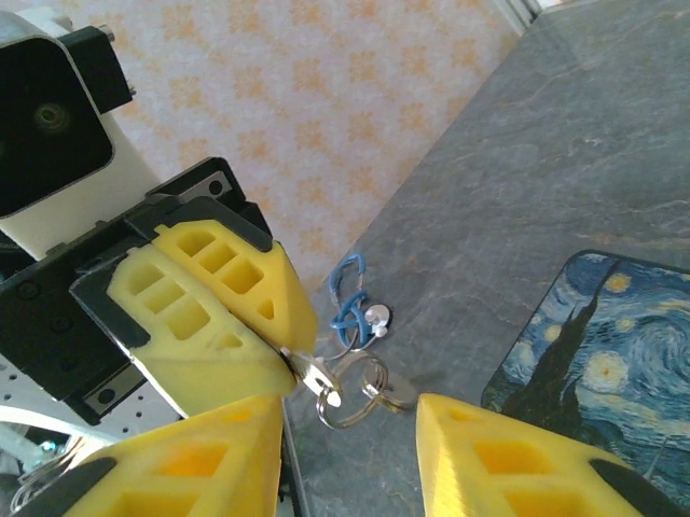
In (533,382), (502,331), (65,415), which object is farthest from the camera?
(65,415)

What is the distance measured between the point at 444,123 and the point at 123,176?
70.2 centimetres

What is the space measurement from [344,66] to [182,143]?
28.8 cm

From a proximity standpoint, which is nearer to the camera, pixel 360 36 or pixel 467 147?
pixel 467 147

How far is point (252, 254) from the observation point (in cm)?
12.8

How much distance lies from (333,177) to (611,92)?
0.431m

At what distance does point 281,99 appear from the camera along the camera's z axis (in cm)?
67.8

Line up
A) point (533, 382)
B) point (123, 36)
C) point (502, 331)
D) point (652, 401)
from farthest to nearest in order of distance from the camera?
point (123, 36) > point (502, 331) > point (533, 382) > point (652, 401)

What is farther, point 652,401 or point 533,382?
point 533,382

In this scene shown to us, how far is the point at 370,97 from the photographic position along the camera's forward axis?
716mm

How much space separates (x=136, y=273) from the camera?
124 millimetres

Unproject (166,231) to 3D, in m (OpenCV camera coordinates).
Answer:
(-0.059, -0.008, 0.136)

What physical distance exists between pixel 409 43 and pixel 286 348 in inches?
28.22

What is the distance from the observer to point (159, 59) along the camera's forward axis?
611 mm

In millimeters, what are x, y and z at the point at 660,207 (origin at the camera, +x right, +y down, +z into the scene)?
(249, -38, 334)

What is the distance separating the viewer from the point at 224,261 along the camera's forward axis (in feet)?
0.429

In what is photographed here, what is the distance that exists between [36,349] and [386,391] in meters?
0.370

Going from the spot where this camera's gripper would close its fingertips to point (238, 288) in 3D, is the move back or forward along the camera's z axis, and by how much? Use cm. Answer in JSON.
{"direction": "forward", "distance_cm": 3.0}

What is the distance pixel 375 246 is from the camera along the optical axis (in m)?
0.654

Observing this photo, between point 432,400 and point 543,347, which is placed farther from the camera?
point 543,347

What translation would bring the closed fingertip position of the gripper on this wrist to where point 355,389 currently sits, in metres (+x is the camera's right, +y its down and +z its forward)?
(0.007, 0.124, 0.404)

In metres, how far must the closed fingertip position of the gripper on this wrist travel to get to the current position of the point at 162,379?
0.050

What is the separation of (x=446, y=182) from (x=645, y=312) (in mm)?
397

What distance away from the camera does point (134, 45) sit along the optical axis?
0.596m

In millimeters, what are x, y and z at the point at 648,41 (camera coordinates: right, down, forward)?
(322, -230, 449)

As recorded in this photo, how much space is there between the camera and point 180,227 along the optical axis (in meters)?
0.137

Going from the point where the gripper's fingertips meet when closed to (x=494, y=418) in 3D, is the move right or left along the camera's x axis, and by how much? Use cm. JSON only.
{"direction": "right", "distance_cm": 2.6}
